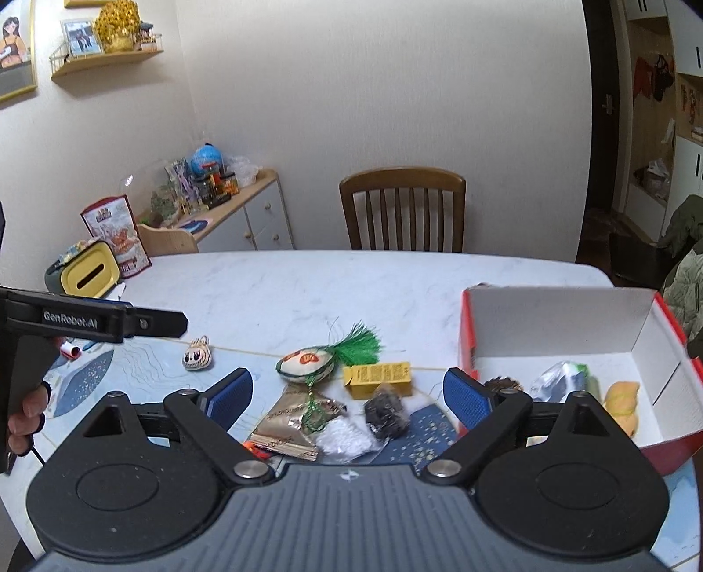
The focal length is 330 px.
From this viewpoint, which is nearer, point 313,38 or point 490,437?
point 490,437

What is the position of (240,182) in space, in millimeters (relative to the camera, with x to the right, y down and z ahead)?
(-424, -437, 1183)

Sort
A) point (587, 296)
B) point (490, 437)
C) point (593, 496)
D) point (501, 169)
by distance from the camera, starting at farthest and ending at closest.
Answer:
point (501, 169), point (587, 296), point (490, 437), point (593, 496)

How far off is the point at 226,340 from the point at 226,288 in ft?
0.55

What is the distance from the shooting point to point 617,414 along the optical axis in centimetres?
24.3

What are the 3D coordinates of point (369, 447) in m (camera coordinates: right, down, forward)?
(0.021, 0.156, 0.310)

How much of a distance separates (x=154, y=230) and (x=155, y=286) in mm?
214

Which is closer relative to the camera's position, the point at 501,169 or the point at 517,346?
the point at 517,346

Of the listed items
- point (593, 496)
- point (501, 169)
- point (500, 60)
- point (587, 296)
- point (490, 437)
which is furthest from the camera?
point (501, 169)

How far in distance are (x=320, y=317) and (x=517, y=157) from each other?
99.9 cm

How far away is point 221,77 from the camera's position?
1057 millimetres

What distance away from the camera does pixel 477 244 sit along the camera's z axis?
1.27m

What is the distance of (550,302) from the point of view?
13.11 inches

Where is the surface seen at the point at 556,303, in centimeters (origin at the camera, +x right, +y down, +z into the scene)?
(24.5, 1.1, 33.2)

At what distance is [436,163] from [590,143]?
0.64 meters

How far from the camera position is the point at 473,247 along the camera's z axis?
4.229 feet

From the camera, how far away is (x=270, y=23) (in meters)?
0.90

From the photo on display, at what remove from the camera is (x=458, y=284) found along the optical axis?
1.775ft

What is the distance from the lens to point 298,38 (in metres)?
0.93

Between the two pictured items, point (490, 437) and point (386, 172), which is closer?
point (490, 437)

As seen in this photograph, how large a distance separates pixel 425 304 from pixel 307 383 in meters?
0.23

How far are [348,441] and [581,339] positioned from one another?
0.32 meters

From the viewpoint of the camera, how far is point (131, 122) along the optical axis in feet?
2.81
